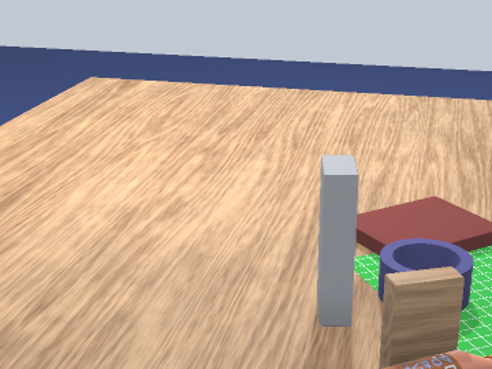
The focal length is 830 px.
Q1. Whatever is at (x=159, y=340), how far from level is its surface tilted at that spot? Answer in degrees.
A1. 0°

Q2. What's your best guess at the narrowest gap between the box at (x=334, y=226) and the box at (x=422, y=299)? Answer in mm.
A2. 87 millimetres

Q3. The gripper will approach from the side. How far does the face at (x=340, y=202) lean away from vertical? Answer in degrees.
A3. 0°

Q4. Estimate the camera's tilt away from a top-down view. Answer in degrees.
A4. 70°

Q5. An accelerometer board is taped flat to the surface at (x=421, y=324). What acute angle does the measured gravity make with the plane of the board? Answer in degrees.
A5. 0°

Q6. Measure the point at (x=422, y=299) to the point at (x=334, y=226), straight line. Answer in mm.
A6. 130 millimetres

